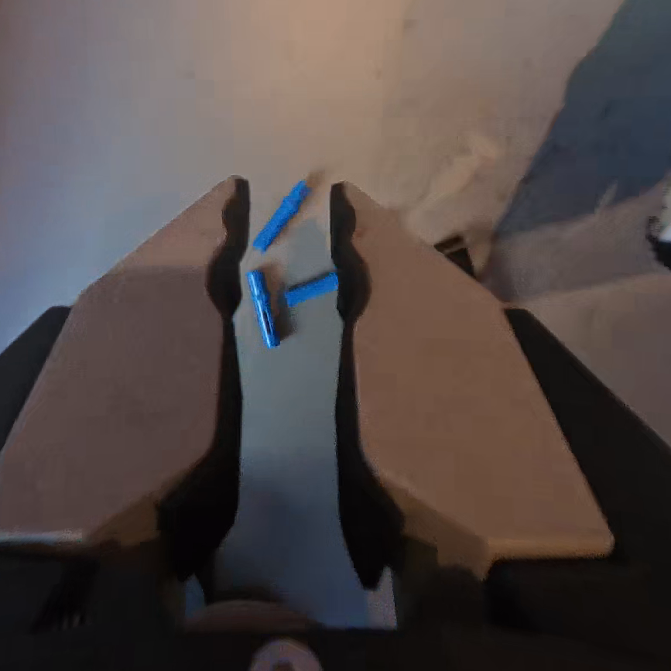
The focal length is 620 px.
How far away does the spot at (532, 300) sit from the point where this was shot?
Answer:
About 203 millimetres
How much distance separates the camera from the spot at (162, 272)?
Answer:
About 99 millimetres
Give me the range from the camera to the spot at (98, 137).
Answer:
About 173 millimetres
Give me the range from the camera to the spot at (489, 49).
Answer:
About 182 millimetres
